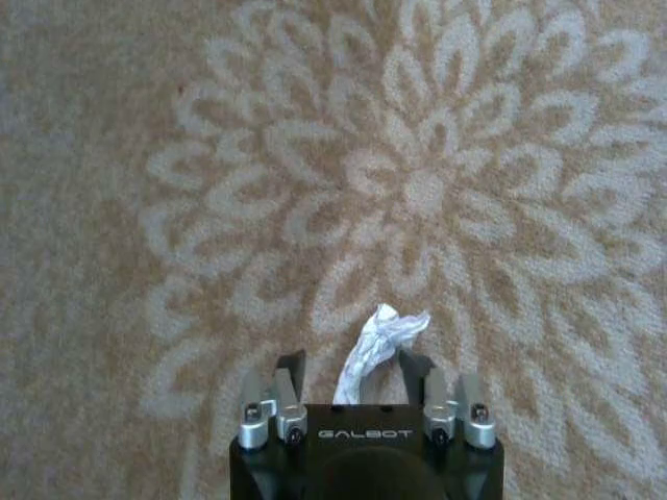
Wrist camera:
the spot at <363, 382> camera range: 21.8 cm
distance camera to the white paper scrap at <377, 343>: 21.8 cm
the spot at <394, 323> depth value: 22.4 cm
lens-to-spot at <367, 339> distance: 21.7 cm
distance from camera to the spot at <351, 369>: 21.4 cm
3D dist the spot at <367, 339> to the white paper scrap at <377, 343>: 0.7 cm
